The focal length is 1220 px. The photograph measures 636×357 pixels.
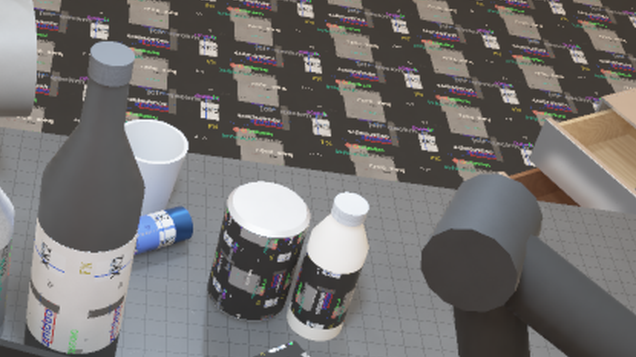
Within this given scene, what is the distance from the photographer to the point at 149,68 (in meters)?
2.700

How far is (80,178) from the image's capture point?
87.7 centimetres

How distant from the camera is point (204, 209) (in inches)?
47.73

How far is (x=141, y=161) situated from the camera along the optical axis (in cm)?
111.8

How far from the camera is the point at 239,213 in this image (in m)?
1.045

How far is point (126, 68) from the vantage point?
840 mm

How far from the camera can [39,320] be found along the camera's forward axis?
961 mm

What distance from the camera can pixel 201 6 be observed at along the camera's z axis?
2956 mm

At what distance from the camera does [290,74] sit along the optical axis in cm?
281.4
